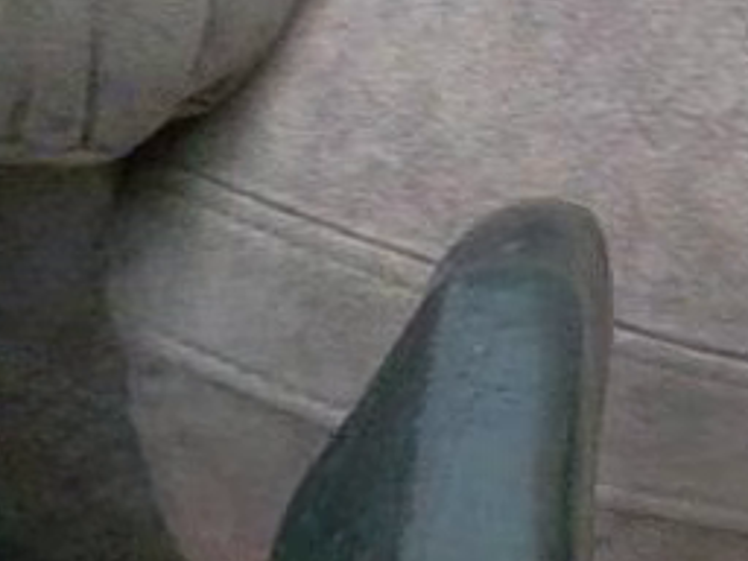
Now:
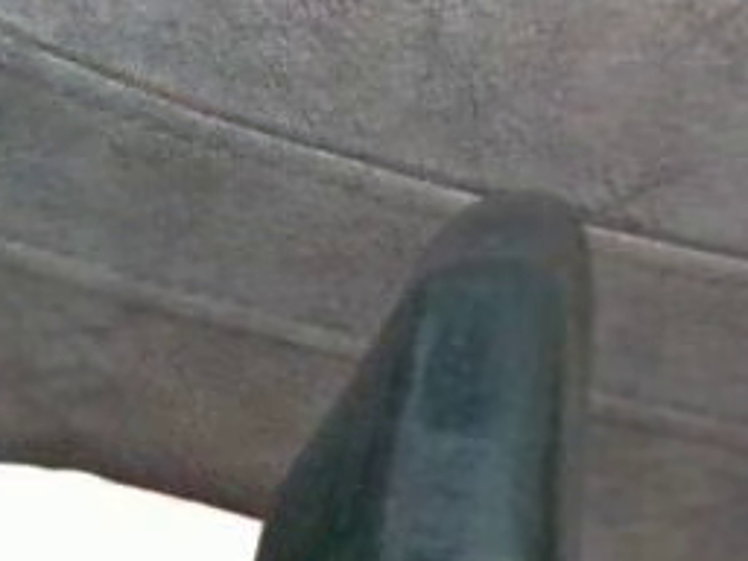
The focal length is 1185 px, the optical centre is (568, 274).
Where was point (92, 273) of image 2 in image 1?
[591, 490]
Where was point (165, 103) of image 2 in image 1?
[669, 347]
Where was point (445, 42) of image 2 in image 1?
out of view
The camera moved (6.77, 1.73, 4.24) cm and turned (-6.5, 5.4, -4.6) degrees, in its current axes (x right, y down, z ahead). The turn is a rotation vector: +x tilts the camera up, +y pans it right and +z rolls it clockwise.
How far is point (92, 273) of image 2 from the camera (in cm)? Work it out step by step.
Match in image 1: (591, 490)
Lens distortion: small
Corrected for the turn = (591, 490) rotated by (6.5, -5.4, 4.6) degrees = (468, 351)
Disparity in x = 468 − 92 = 376 px
Pixels from centre = 468 − 568 = -100 px
Depth = (focal length × move right − pixels from centre × move ahead) ÷ disparity = (1185 × 6.77 − (-100) × 4.24) ÷ 376 = (8022.45 − (-424)) ÷ 376 = 8446.45 ÷ 376 = 22.5 cm
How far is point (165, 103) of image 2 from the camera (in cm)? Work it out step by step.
Match in image 1: (669, 347)
Lens distortion: small
Corrected for the turn = (669, 347) rotated by (6.5, -5.4, 4.6) degrees = (556, 216)
Disparity in x = 556 − 165 = 391 px
Pixels from centre = 556 − 568 = -12 px
Depth = (focal length × move right − pixels from centre × move ahead) ÷ disparity = (1185 × 6.77 − (-12) × 4.24) ÷ 391 = (8022.45 − (-50.88)) ÷ 391 = 8073.33 ÷ 391 = 20.6 cm
